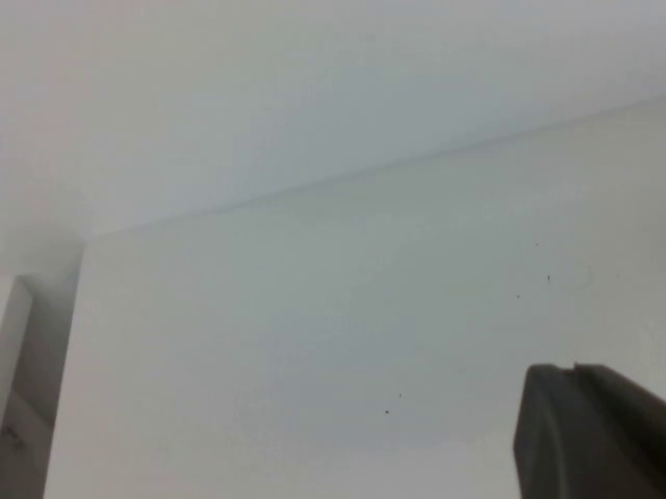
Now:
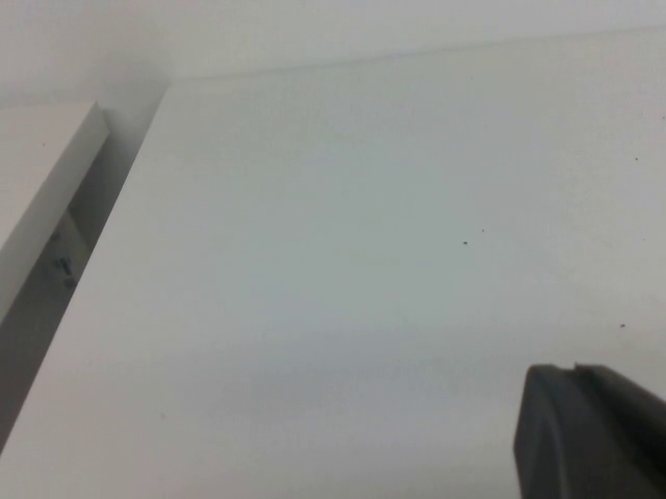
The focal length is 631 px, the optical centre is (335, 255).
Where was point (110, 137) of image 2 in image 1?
[36, 300]
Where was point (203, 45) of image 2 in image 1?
[114, 206]
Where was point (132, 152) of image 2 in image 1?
[59, 306]
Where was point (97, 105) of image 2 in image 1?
[17, 279]
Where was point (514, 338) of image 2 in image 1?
out of view
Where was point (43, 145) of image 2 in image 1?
out of view
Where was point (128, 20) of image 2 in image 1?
[36, 197]
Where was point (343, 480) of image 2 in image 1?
out of view
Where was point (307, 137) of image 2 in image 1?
[234, 300]
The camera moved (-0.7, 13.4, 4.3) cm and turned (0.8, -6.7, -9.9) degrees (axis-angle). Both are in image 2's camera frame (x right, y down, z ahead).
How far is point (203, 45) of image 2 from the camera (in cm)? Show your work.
In image 1: (114, 206)
Lens distortion: small
Without the rotation = (114, 206) rotated by (-0.8, 6.7, 9.9) degrees = (204, 186)
Parallax in y = 186 - 45 = 141 px
Pixels from centre = 186 - 255 = -69 px
Depth = (focal length × move down - pixels from centre × move ahead) / parallax = (631 × 13.4 - (-69) × 4.3) / 141 = (8455.4 - (-296.7)) / 141 = 8752.1 / 141 = 62.1 cm
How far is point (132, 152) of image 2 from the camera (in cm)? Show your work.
In image 1: (59, 306)
Lens distortion: small
Without the rotation = (59, 306) rotated by (-0.8, 6.7, 9.9) degrees = (137, 272)
Parallax in y = 272 - 152 = 120 px
Pixels from centre = 272 - 255 = 17 px
Depth = (focal length × move down - pixels from centre × move ahead) / parallax = (631 × 13.4 - 17 × 4.3) / 120 = (8455.4 - 73.1) / 120 = 8382.3 / 120 = 69.9 cm
